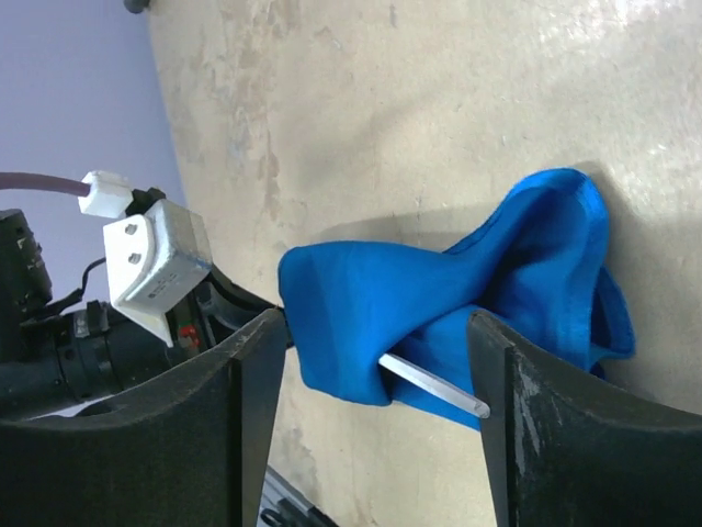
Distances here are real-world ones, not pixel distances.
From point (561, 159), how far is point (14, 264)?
0.273 metres

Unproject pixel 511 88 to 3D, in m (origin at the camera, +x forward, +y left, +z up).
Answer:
(0.185, -0.064, 0.069)

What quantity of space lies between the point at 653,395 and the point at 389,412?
7.20 inches

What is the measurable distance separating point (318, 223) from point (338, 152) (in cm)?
6.2

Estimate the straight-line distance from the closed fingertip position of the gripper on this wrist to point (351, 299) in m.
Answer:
0.113

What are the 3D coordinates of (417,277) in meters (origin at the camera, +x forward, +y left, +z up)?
(0.205, -0.029, -0.006)

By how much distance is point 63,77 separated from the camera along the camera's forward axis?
2.041 ft

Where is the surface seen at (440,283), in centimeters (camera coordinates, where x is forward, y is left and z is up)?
(19.3, -3.7, -0.8)

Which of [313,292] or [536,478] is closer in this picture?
[536,478]

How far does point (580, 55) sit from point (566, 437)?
0.140 m

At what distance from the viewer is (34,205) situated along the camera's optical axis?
0.605 meters

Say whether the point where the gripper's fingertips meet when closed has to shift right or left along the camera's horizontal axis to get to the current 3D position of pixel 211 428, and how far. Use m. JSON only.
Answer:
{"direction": "left", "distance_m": 0.033}

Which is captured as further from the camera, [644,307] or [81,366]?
[81,366]

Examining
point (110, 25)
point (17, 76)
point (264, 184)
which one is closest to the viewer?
point (264, 184)

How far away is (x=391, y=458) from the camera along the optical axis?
1.079 ft

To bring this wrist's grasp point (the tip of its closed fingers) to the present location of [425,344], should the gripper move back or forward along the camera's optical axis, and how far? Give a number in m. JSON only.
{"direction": "forward", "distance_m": 0.052}

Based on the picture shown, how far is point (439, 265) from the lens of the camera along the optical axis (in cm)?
19.8

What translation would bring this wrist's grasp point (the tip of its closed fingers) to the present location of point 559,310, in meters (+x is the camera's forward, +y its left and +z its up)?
(0.003, -0.061, 0.002)

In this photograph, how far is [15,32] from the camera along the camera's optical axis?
0.600m

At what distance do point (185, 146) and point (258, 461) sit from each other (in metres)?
0.535

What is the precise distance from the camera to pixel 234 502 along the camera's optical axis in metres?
0.099

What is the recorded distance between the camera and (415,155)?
9.49 inches

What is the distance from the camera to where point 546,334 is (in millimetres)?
155

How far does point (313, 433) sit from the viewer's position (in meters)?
0.440

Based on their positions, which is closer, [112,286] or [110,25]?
[112,286]

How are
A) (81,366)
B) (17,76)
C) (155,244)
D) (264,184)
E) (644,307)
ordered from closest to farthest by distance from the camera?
1. (644,307)
2. (155,244)
3. (81,366)
4. (264,184)
5. (17,76)

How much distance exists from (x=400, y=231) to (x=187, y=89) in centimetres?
38.6
